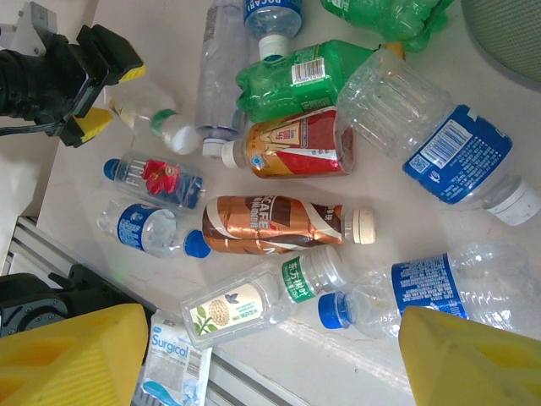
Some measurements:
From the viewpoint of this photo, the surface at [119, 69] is 34 cm away.
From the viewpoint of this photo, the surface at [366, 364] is 30 cm away.
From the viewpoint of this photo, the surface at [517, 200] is 23 cm away.
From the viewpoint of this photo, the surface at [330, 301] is 28 cm away.
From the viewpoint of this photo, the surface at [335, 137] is 28 cm away.
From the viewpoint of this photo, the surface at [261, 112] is 34 cm away.
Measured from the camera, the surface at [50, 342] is 7 cm away.
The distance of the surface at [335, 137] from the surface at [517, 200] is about 14 cm.
